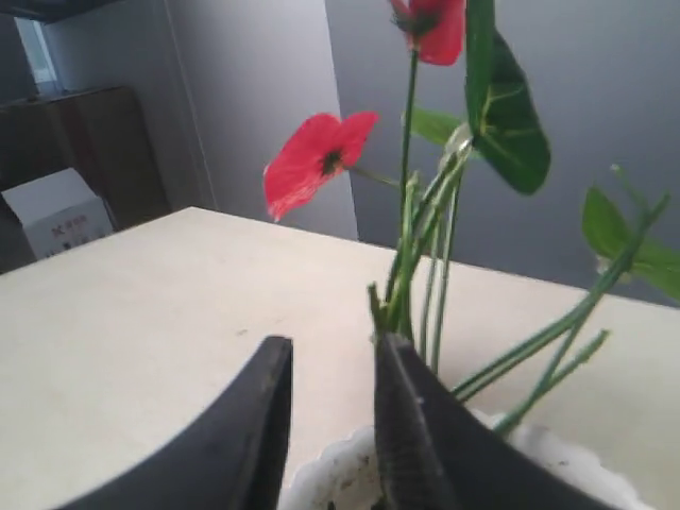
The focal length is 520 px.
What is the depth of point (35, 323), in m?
0.545
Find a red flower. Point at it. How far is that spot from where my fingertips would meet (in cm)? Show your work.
Where the fingertips would meet: pixel (336, 371), depth ≈ 12.0 cm
Red flower: pixel (326, 143), depth ≈ 34.5 cm
Forward = object depth - fingertip depth = 34.5 - 12.0 = 22.5 cm
Right of the fingertips ≈ -0.7 cm
Down from the fingertips ≈ -9.0 cm
Distance = √(forward² + right² + down²) = √(22.5² + (-0.7)² + (-9.0)²) = 24.2 cm
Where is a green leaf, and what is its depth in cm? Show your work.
Pixel: (511, 140)
Edges: (467, 108), (529, 88)
Size in pixels = √((529 - 467)² + (108 - 88)²) = 65 px
True size ≈ 2.5 cm
Depth = focal length × true size / size in pixels = 520 × 2.5 / 65 = 20.0 cm
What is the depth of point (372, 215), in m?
0.966
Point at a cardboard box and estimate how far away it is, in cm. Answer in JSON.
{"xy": [57, 215], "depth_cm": 148.3}
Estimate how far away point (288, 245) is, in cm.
62.6
